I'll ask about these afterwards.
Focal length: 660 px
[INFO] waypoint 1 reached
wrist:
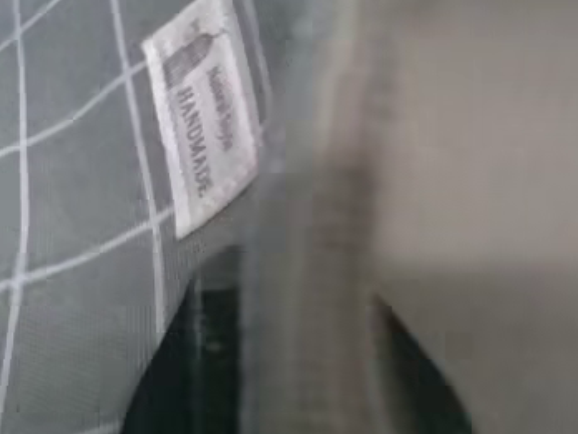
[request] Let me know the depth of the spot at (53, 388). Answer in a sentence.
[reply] It's roughly 111 millimeters from the lens.
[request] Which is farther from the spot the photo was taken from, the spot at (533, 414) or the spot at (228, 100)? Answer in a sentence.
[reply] The spot at (228, 100) is further away.
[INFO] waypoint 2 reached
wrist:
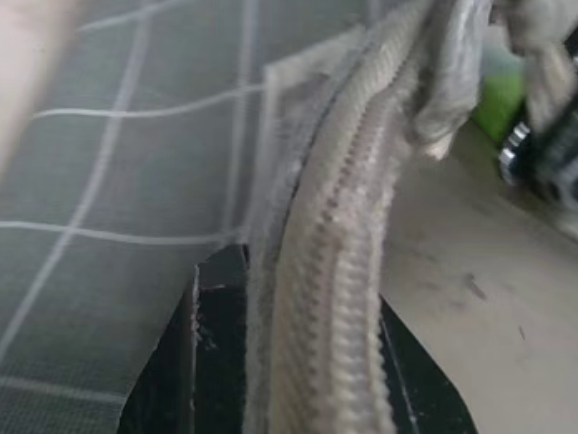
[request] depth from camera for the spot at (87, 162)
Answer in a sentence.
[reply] I'd say 141 millimeters.
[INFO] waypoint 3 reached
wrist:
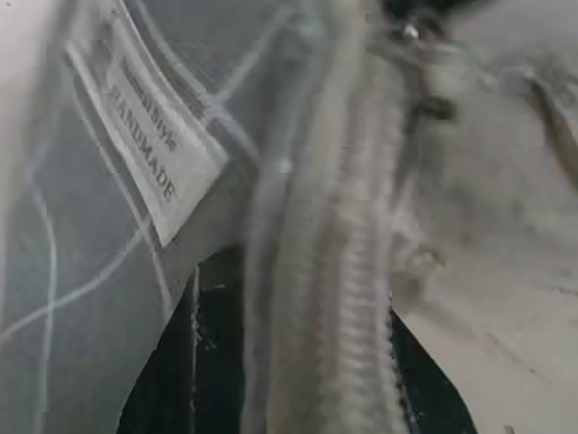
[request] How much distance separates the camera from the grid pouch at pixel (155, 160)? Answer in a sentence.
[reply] Its depth is about 110 millimeters.
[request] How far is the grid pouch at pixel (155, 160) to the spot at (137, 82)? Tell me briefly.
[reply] Best guess: 16 millimeters.
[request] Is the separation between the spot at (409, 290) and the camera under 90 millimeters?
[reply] No
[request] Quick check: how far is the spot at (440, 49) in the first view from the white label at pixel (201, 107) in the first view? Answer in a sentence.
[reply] They're about 44 millimeters apart.
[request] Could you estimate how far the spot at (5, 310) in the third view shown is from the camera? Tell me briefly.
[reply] Maybe 161 millimeters.
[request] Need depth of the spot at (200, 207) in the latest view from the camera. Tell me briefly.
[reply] Approximately 98 millimeters.
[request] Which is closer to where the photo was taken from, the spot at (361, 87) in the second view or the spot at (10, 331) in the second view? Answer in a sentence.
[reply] The closer one is the spot at (361, 87) in the second view.
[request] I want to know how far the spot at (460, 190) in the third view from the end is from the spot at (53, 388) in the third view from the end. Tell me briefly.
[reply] roughly 77 millimeters
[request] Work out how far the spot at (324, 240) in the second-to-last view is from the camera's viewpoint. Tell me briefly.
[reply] About 61 millimeters.
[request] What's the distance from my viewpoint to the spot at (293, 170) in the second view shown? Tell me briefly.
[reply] Estimated at 68 millimeters.
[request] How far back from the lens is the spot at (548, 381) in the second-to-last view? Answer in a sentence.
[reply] That's 158 millimeters.
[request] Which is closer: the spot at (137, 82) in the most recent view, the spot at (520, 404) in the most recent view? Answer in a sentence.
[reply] The spot at (137, 82) in the most recent view is the nearer one.
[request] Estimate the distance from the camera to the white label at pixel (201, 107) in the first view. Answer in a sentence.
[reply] The white label at pixel (201, 107) in the first view sits about 122 millimeters away.
